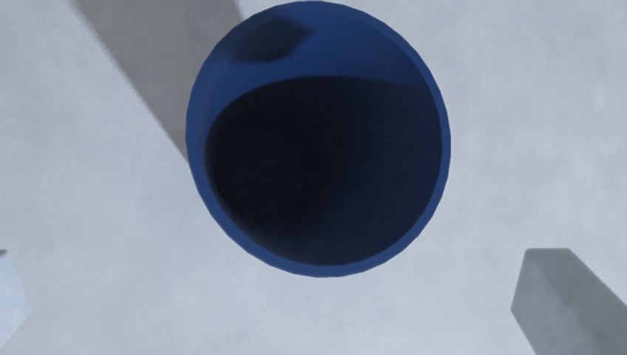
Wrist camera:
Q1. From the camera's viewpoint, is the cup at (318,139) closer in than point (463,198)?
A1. Yes.

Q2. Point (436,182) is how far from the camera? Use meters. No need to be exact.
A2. Approx. 0.12 meters.

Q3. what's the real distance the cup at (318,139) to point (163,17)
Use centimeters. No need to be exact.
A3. Approx. 10 centimeters.

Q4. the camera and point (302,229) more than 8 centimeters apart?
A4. Yes.

